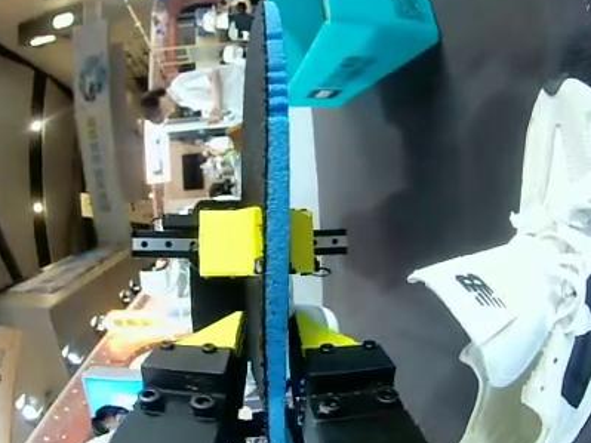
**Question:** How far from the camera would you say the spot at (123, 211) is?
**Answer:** The camera sees the spot at (123, 211) at a depth of 6.47 meters.

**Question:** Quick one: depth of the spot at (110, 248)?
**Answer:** The spot at (110, 248) lies at roughly 6.74 meters from the camera.

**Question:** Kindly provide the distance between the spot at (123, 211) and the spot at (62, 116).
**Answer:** Between the spot at (123, 211) and the spot at (62, 116), the distance is 3.12 meters.

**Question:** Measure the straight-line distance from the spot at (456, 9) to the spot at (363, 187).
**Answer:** As the crow flies, the spot at (456, 9) to the spot at (363, 187) is 0.37 meters.

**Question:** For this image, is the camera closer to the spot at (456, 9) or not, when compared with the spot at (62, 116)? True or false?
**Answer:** True

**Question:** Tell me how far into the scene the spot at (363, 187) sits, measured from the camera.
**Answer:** Seen from the camera, the spot at (363, 187) lies at a depth of 0.58 meters.

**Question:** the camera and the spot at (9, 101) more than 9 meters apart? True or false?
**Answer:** False

